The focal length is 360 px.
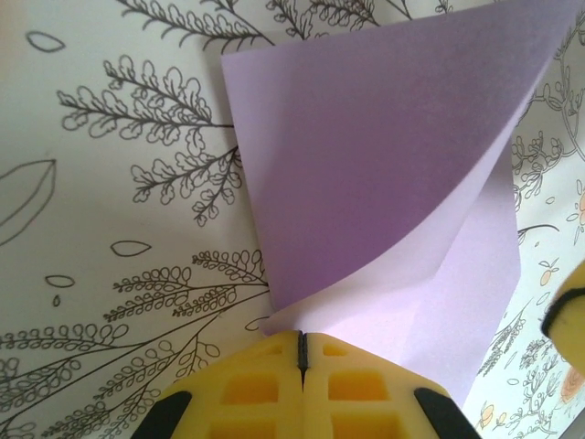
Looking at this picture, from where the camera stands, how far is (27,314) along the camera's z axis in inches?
2.52

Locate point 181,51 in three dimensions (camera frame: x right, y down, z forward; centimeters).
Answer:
(-2.1, -3.1, 6.5)

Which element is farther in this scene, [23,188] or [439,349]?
[439,349]

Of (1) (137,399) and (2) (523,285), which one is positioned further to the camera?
(2) (523,285)

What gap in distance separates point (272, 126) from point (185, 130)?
0.059ft

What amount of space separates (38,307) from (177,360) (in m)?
0.031

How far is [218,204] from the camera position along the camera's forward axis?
0.077 meters

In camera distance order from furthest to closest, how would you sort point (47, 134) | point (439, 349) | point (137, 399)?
point (439, 349) > point (137, 399) > point (47, 134)

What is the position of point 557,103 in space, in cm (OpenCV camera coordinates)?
(9.9, -4.4, 13.3)

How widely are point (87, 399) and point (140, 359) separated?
0.49 inches

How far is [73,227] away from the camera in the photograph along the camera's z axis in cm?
6.4

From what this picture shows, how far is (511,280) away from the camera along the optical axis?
0.486 ft

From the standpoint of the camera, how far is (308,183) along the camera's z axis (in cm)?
8.1

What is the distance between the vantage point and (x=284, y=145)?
78mm

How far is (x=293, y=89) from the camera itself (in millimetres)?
74

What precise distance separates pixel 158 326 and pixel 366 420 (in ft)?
0.154

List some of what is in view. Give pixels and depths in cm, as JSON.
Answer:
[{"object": "paper plane", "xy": [384, 183], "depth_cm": 8.6}]

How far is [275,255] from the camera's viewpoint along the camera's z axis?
0.282ft
